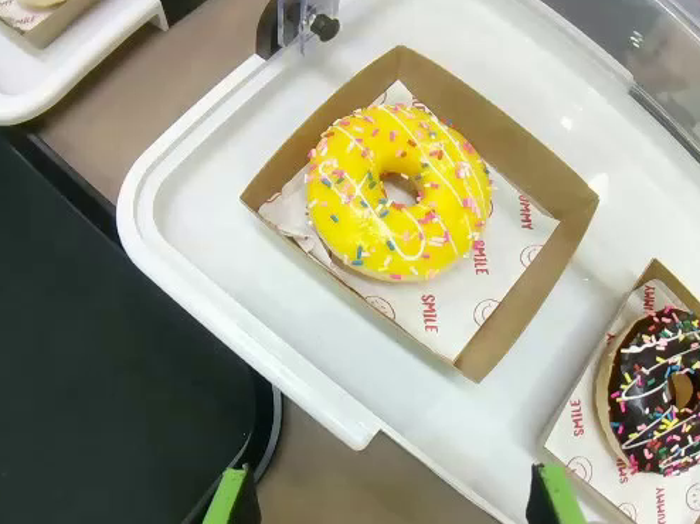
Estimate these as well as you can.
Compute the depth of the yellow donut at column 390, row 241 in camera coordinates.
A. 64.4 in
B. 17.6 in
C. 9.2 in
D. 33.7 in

C.

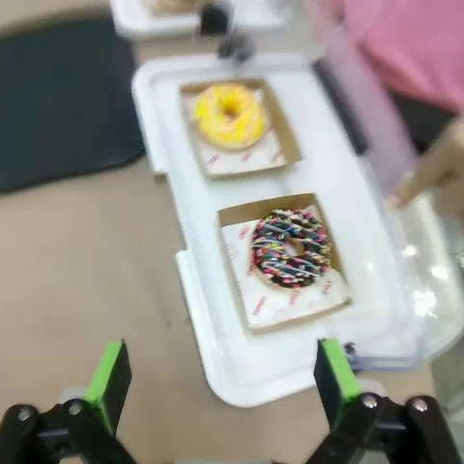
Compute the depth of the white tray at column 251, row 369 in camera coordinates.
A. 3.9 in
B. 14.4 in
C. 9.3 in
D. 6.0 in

B.

